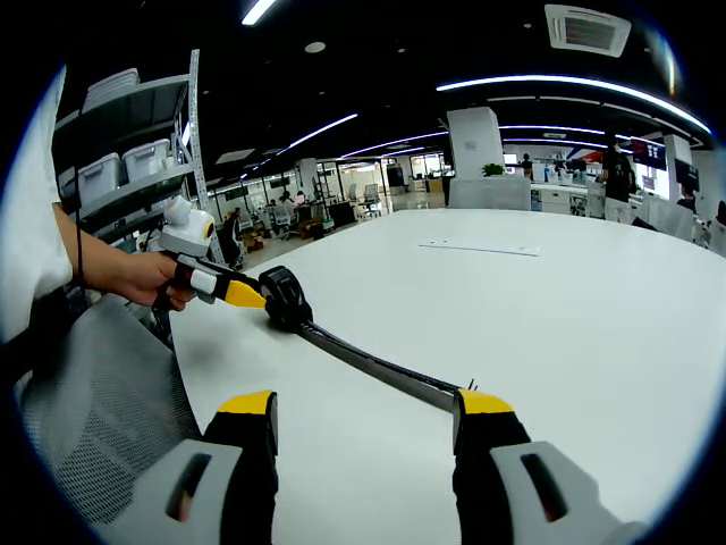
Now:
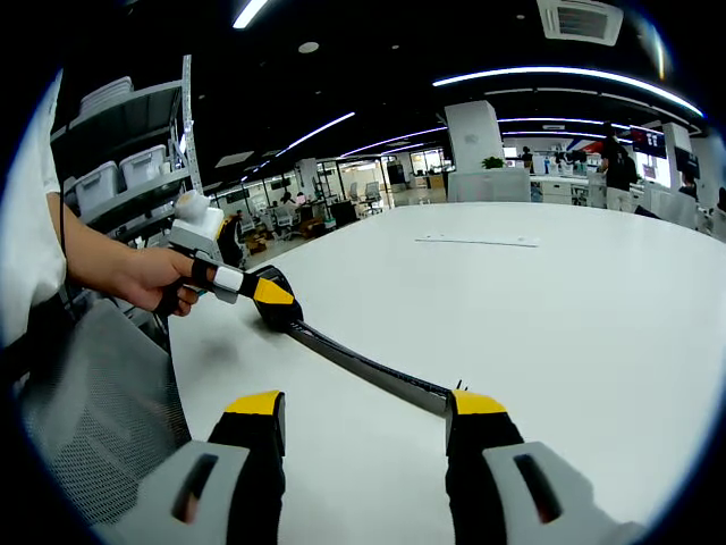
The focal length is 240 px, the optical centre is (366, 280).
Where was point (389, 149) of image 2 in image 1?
[389, 151]
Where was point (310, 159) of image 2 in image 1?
[310, 159]
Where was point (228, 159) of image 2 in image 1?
[229, 156]
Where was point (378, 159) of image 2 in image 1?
[378, 161]
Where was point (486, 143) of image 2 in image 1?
[486, 149]
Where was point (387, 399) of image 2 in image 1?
[400, 397]
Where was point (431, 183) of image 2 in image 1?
[430, 187]
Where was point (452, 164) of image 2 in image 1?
[451, 168]
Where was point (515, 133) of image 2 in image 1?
[516, 140]
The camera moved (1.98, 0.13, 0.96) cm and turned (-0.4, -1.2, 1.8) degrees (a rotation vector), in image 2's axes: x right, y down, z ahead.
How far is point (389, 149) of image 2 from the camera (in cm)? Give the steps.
Match in image 1: (389, 151)
Lens distortion: too large to triangulate
Depth ≈ 498.1 cm
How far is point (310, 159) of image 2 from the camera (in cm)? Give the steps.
Match in image 1: (310, 159)
Lens distortion: too large to triangulate
Depth ≈ 508.9 cm
